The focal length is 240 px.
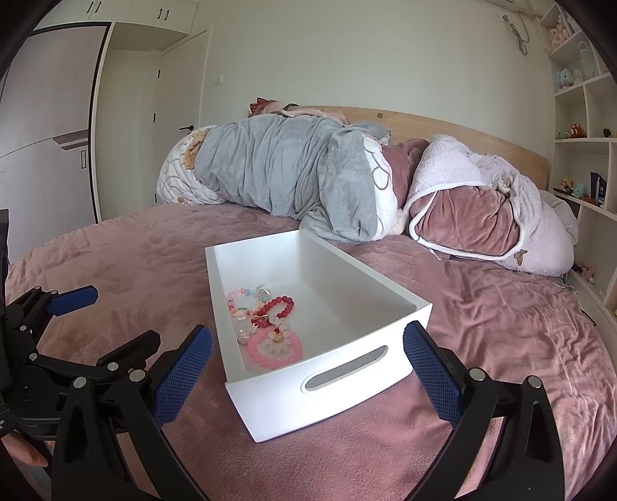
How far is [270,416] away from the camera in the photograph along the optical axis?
0.513 feet

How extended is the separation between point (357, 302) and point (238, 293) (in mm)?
223

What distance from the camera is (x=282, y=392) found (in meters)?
0.150

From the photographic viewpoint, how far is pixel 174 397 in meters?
0.069

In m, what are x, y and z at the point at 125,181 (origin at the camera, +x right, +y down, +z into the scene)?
(-1.943, -0.798, 1.868)

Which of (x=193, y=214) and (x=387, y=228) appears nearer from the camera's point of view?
(x=387, y=228)

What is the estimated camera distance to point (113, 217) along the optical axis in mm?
1830

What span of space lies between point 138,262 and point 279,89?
1.380 m

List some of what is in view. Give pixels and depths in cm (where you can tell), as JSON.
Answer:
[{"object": "red bead bracelet", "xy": [276, 306]}, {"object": "pastel bead bracelet", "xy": [241, 299]}, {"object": "white rectangular box", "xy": [347, 370], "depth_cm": 18.7}]

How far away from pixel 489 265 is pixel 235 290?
2.596 feet

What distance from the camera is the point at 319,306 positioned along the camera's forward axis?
376 mm

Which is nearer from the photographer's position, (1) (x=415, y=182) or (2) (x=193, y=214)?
(1) (x=415, y=182)

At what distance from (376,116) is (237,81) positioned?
1.101 metres

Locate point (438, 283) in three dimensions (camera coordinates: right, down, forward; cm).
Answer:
(30.6, 6.4, 49.5)

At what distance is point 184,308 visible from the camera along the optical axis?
1.165 feet

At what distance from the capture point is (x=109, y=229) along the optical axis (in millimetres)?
595

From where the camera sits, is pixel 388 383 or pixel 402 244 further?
pixel 402 244

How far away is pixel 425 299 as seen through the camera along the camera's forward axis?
411 millimetres
